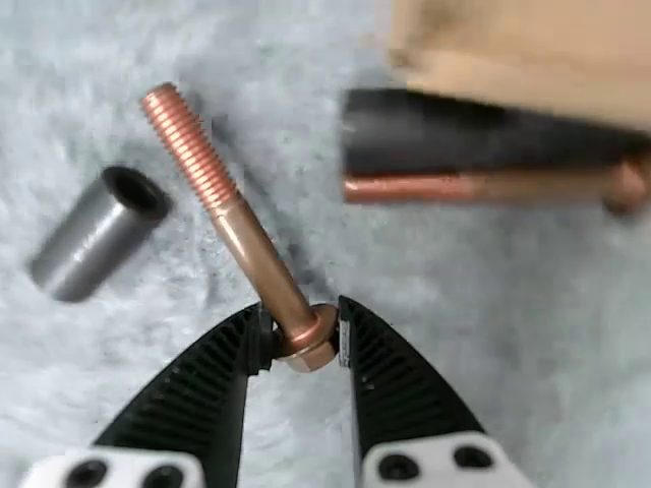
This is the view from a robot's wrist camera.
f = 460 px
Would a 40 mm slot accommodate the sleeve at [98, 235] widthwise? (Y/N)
Y.
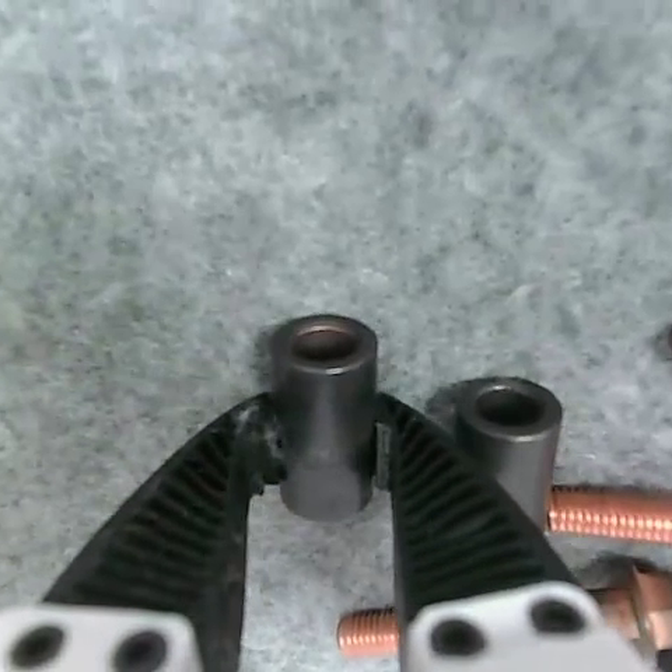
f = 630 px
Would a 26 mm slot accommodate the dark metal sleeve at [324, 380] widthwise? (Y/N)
Y.
